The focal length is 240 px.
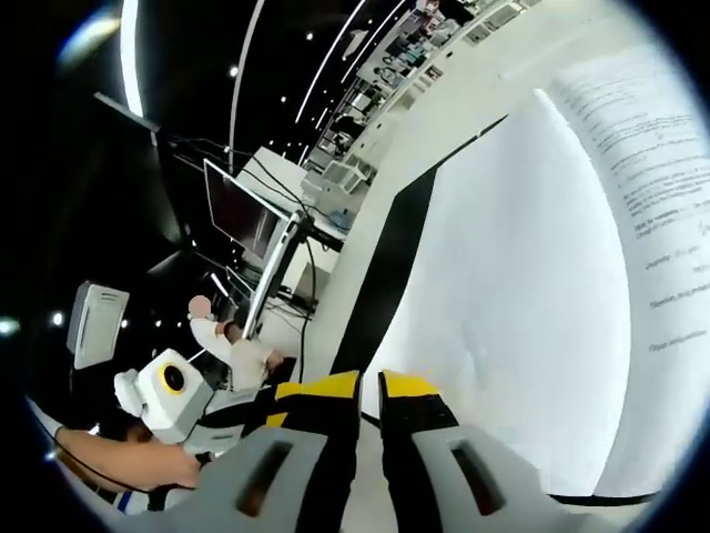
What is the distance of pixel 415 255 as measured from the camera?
0.23 metres

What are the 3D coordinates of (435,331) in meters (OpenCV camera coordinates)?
(0.049, 0.042, 0.154)

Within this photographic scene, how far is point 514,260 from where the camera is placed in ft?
0.39

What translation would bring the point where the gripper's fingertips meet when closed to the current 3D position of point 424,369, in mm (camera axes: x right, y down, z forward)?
(36, 4, 19)

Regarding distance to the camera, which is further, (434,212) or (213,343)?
(213,343)

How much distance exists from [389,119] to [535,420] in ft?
8.55

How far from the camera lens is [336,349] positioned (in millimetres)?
293

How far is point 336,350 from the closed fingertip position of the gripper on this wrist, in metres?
0.17

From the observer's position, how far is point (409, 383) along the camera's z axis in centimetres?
9.7

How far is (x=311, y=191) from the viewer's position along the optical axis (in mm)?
3627

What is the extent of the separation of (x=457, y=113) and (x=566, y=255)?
36.2cm

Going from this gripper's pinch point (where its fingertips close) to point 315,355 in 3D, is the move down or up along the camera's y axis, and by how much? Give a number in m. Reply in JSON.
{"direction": "down", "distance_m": 0.072}

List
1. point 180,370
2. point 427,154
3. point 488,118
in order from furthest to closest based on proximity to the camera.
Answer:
1. point 427,154
2. point 488,118
3. point 180,370

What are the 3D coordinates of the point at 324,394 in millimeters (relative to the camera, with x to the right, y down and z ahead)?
(-15, 47, 80)

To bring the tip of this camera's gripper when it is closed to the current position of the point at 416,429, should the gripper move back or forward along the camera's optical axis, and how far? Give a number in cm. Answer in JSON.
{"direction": "back", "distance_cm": 6.4}

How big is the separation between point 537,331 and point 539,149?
0.443ft

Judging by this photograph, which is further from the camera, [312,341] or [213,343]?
[213,343]

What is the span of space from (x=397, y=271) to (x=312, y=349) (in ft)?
0.74

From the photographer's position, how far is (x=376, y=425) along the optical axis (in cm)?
15.5

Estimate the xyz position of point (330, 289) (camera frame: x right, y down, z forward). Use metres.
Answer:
(-0.068, 0.035, 0.464)

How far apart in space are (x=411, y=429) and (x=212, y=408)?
194 millimetres

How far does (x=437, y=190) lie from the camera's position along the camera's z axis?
256 mm

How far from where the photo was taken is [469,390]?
0.343 feet

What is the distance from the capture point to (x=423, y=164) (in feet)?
1.13

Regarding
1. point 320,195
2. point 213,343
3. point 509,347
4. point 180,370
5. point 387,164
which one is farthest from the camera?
point 320,195

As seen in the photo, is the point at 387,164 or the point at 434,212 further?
the point at 387,164

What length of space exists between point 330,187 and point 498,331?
11.510 feet
